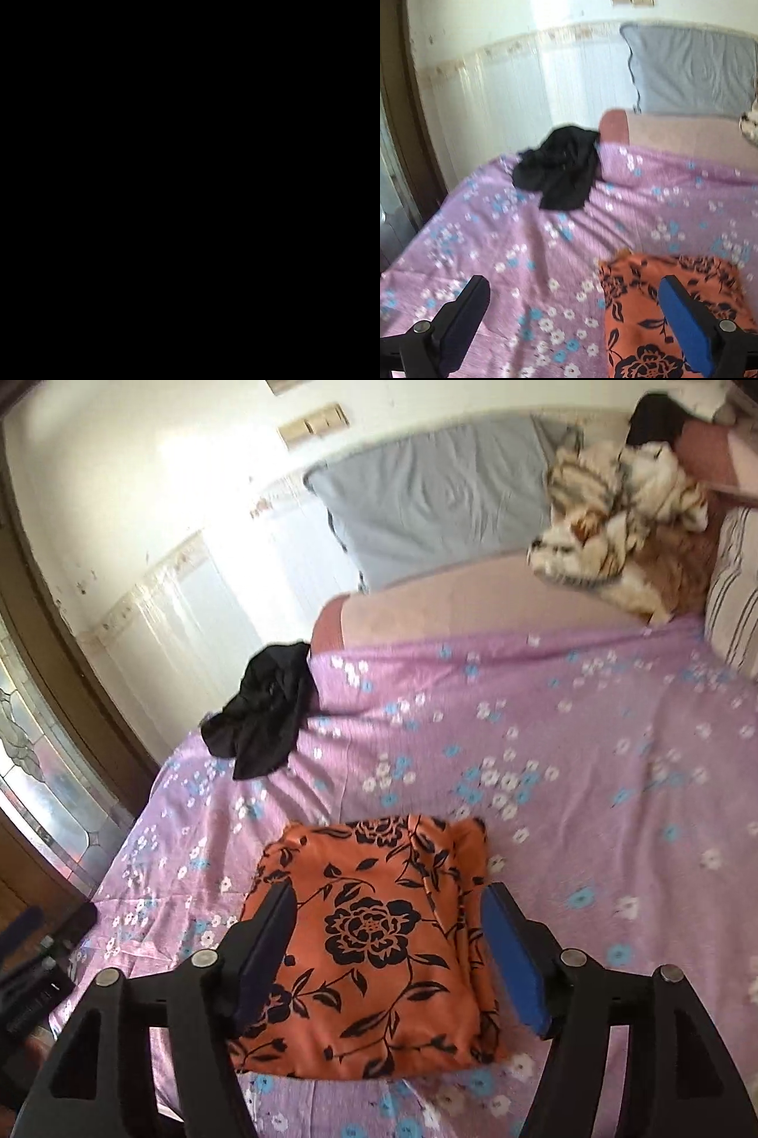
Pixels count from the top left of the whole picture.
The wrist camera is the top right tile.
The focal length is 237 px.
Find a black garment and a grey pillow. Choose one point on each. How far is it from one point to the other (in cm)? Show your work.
Black garment: pixel (562, 170), depth ≈ 67.4 cm
Grey pillow: pixel (693, 68), depth ≈ 65.2 cm
Gap across the image ≈ 61.1 cm
Depth gap = 67.4 − 65.2 = 2.2 cm
Straight-line distance = √(gap across the image² + depth gap²) = √(61.1² + 2.2²) = 61.1 cm
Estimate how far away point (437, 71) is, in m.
0.882
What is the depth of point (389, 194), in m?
0.782
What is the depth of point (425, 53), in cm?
82.2
